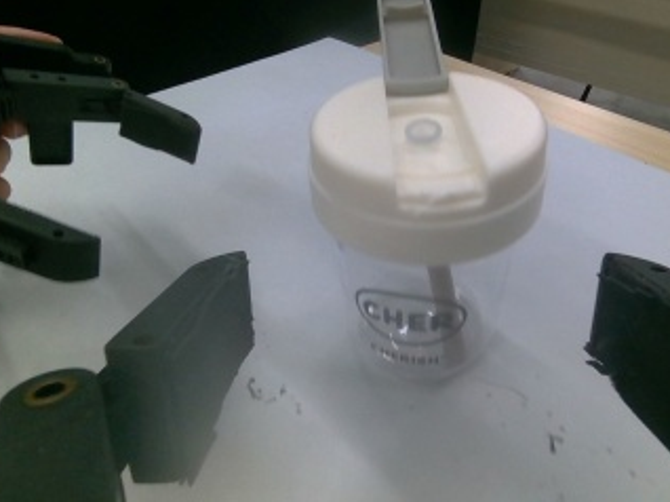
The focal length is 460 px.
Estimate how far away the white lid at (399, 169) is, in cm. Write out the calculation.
Actual size ≈ 7.2 cm
Edge pixels: (312, 169), (544, 169)
Size in pixels = 544 - 312 = 232 px
Distance = focal length * actual size / size in pixels = 460 * 7.2 / 232 = 14.3 cm
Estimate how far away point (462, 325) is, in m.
0.177
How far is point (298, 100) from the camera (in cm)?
43.4
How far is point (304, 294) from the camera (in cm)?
25.1
